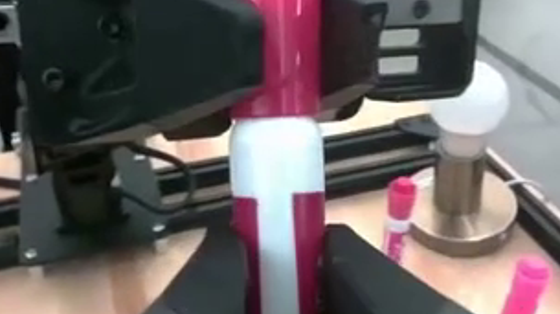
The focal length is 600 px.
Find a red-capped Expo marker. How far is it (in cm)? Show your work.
Position in the image: (278, 140)
Opposite edges: (235, 215), (323, 212)
Apparent size = √((323 − 235)² + (215 − 212)²) = 88 px
Actual size ≈ 1.4 cm
Depth = focal length × actual size / apparent size = 600 × 1.4 / 88 = 9.5 cm
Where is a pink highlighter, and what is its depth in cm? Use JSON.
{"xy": [529, 278], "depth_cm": 32.9}
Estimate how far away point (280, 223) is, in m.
0.095
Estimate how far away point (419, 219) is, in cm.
51.0
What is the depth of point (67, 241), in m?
0.499
